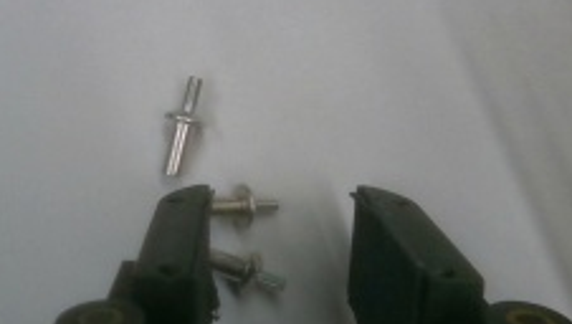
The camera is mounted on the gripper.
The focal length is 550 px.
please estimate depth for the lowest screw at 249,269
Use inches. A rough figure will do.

Approximately 4 in.

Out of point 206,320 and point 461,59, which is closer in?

Point 206,320.

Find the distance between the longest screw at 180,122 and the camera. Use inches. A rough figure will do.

Approximately 5 in.

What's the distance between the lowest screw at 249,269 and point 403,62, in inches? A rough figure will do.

Approximately 2 in.

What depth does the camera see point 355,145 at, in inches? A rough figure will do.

Approximately 5 in.

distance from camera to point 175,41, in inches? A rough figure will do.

Approximately 5 in.

